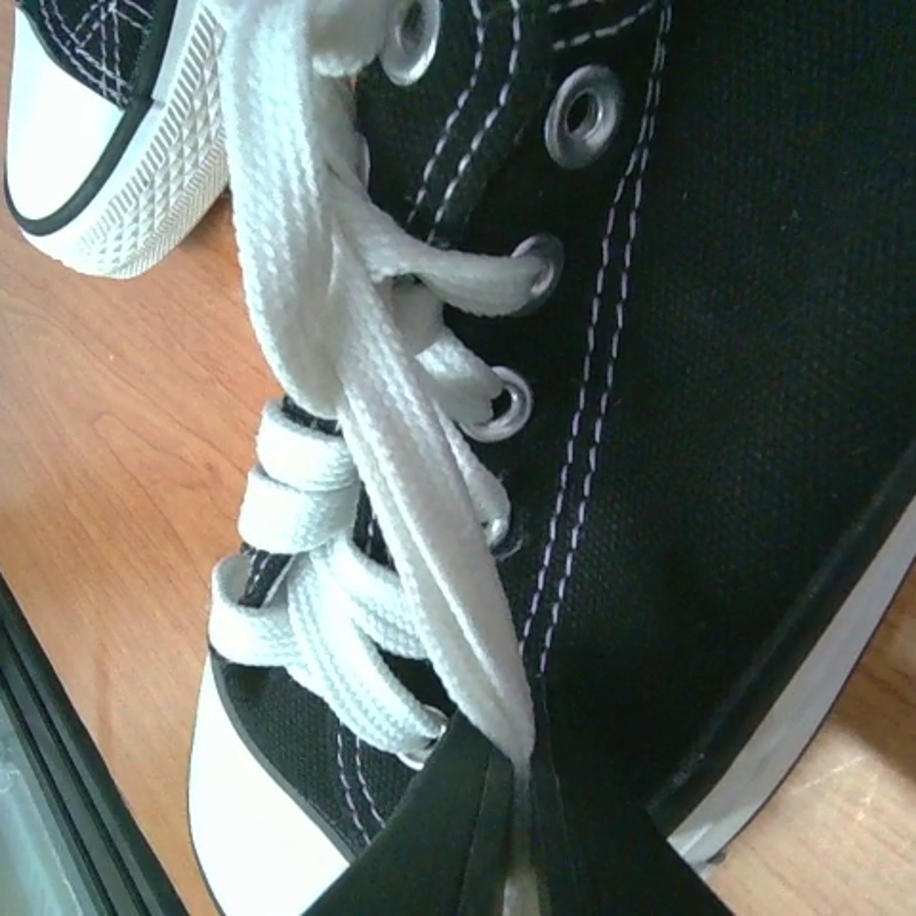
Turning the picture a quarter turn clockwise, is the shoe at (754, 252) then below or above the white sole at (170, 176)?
below
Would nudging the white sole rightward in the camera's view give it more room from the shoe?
no
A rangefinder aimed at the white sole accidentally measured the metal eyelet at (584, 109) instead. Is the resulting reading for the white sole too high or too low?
too low
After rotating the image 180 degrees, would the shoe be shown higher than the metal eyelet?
yes
